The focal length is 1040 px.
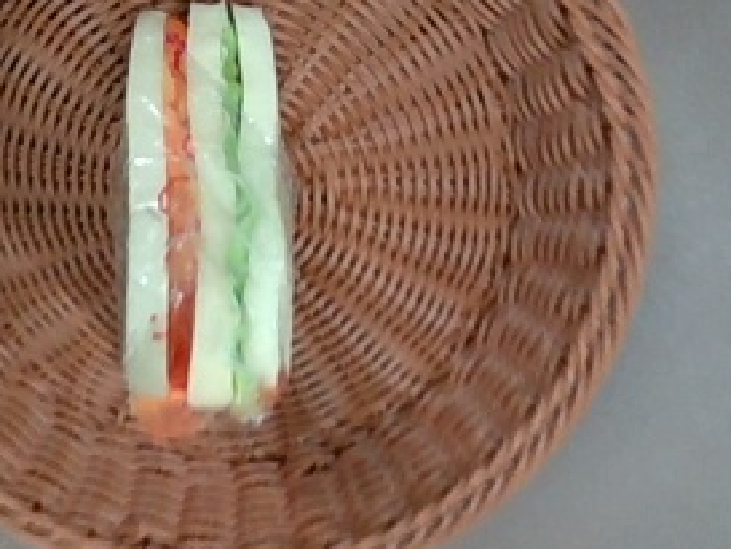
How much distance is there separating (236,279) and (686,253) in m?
0.200

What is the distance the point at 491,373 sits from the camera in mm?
396

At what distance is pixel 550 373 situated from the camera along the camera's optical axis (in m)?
0.374

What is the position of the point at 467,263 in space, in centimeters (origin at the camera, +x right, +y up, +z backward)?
(3.7, 0.4, -40.0)

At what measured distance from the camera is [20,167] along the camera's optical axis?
1.253 feet

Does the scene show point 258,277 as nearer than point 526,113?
Yes

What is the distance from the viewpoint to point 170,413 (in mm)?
287

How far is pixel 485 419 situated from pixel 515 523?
79 millimetres

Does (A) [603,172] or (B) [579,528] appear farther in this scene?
(B) [579,528]

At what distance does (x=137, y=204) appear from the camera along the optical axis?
12.32 inches

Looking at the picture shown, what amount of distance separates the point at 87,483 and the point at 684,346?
24.3cm

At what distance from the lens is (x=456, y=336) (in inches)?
16.09

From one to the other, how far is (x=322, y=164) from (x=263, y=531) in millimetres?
141

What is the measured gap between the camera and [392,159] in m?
0.386

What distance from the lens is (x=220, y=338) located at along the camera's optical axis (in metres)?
0.295

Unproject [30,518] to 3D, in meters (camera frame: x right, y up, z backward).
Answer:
(-0.124, -0.090, -0.372)

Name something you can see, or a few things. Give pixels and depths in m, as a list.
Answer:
- sandwich (204, 218): 0.313 m
- basket (464, 127): 0.389 m

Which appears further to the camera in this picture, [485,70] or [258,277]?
[485,70]
